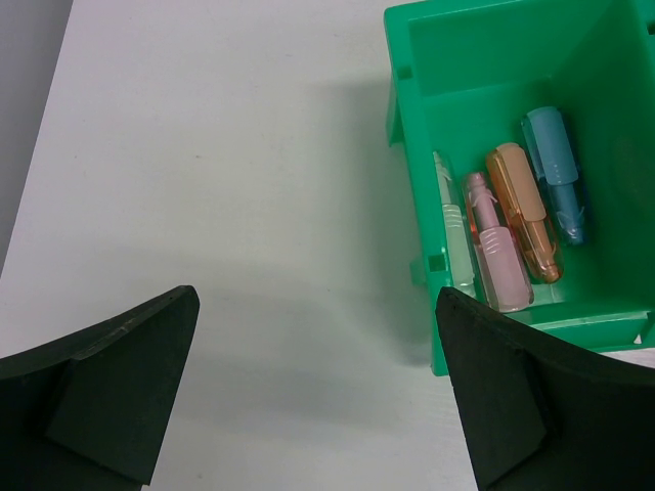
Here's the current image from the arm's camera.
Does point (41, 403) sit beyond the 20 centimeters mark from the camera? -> no
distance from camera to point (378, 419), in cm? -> Maybe 23.5 centimeters.
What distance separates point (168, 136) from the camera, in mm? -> Close to 276 millimeters.
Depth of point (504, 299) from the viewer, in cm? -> I'd estimate 22.0 centimeters.
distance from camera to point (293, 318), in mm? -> That's 249 millimeters.
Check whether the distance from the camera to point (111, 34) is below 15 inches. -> yes
